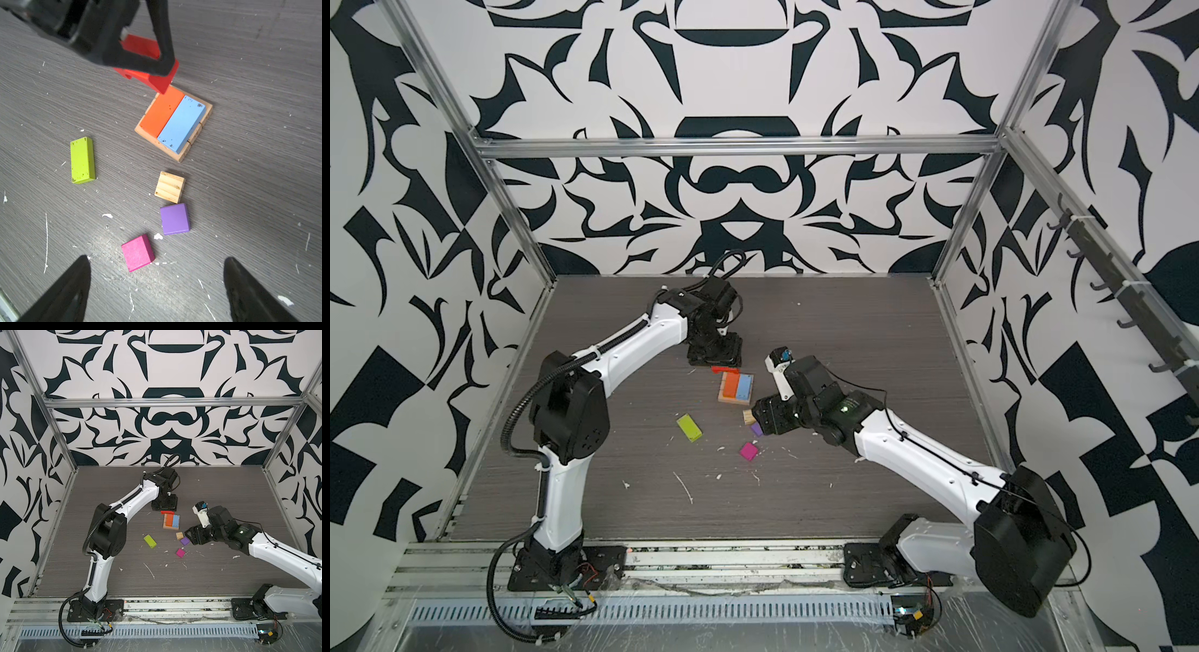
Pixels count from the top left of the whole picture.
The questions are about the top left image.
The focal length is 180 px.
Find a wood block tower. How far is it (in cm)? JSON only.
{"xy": [175, 123], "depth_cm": 21.2}
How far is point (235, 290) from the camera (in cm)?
7.9
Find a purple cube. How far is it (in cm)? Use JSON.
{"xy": [175, 219], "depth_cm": 20.3}
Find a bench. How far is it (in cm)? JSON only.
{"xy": [301, 167], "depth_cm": 19.0}
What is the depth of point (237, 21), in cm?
24.6
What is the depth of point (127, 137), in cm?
26.1
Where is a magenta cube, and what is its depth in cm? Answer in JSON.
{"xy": [137, 252], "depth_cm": 20.8}
